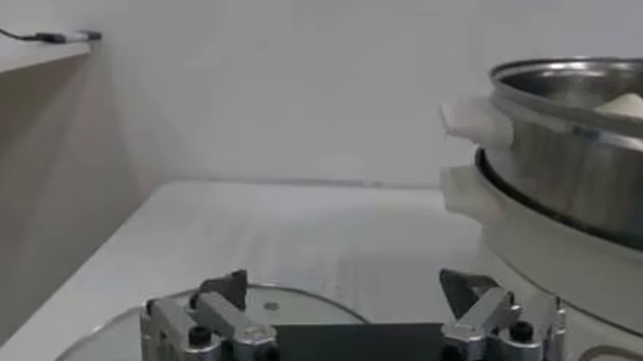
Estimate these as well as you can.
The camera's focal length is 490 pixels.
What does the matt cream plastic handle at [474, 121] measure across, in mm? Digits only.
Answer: 46
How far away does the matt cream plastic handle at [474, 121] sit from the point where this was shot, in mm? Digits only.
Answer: 344
